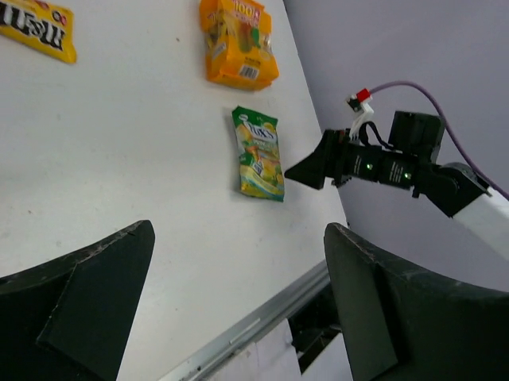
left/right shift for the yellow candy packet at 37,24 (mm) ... 234 left
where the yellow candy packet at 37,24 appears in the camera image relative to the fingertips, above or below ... above
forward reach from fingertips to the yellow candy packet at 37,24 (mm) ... 284
